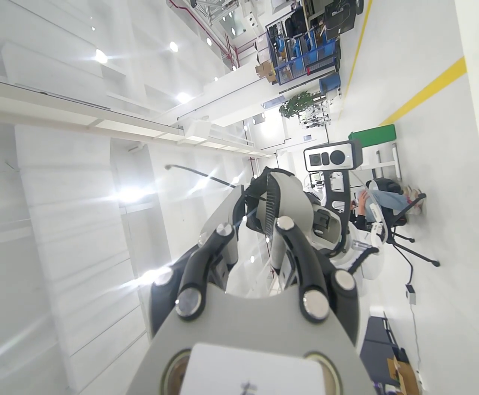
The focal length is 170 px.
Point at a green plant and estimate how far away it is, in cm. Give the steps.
Location: (303, 100)
Edge pixels: (282, 115), (312, 94)
Span in the image = √((312 − 282)² + (115 − 94)²) = 37 px
Real span ≈ 111.1 cm
Distance from the camera = focal length × real span ÷ span in the image = 170 × 111.1 ÷ 37 = 510.5 cm
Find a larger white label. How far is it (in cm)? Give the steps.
Location: (217, 369)
Edge pixels: (186, 369), (321, 369)
Span in the image = 321 − 186 = 135 px
Real span ≈ 3.7 cm
Distance from the camera = focal length × real span ÷ span in the image = 170 × 3.7 ÷ 135 = 4.7 cm
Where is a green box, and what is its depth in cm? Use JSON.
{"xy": [375, 136], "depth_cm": 213.0}
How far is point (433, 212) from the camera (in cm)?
160.1
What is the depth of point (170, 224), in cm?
434.9
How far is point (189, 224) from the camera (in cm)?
484.8
